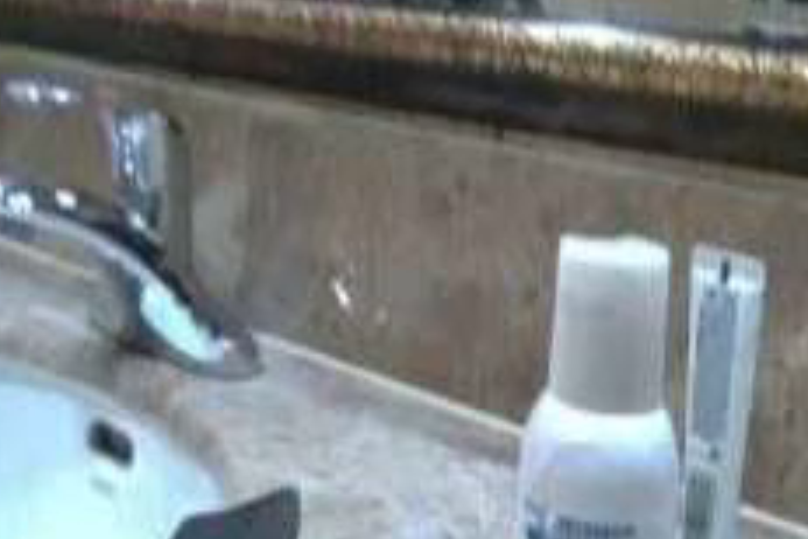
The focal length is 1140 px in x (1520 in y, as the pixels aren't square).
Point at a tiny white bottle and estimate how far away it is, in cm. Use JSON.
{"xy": [599, 463], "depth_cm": 26.2}
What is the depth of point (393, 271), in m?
0.720
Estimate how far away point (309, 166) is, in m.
0.764
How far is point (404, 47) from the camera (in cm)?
70.3
